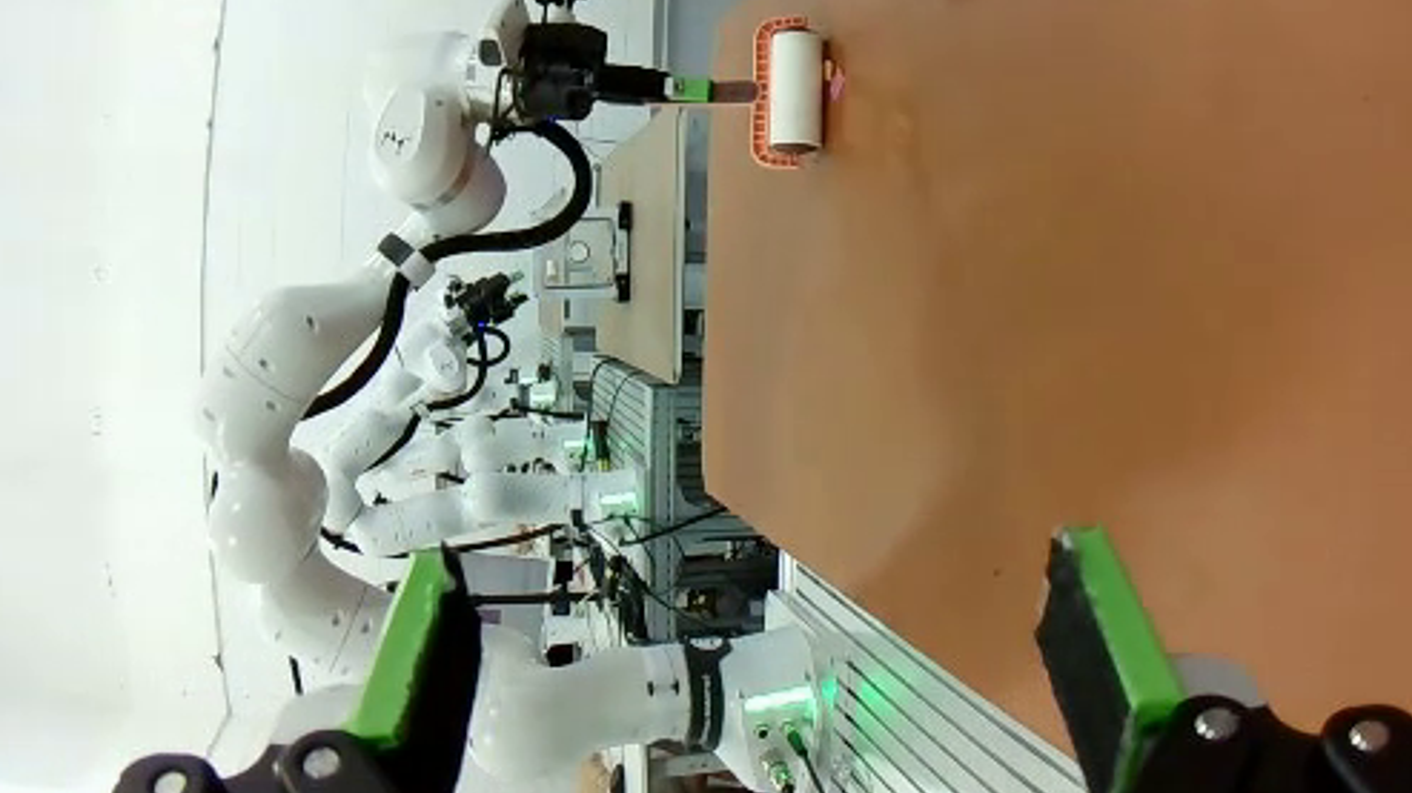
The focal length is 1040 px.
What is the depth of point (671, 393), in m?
2.17
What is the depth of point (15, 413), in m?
2.68
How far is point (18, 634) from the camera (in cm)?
265.2
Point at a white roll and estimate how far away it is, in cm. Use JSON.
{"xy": [791, 50], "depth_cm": 91.2}
